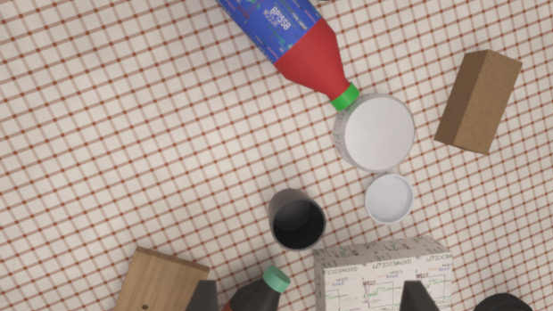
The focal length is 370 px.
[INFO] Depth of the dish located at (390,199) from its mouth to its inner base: 0.4 in
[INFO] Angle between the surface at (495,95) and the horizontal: 0 degrees
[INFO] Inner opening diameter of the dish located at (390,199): 2.2 in
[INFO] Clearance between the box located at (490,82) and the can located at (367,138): 1.6 in
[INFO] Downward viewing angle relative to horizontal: 78 degrees
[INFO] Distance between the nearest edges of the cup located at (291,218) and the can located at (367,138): 2.2 in
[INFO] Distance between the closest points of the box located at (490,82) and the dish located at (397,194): 2.2 in
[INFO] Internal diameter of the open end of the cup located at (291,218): 2.1 in
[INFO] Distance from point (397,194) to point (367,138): 3.7 in
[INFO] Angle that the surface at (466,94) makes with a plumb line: 1 degree
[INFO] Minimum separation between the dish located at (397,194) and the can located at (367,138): 0.4 in
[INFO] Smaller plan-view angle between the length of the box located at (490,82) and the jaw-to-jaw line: 73 degrees
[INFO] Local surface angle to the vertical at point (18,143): 90 degrees
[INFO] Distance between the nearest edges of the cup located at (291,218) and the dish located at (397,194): 2.4 in
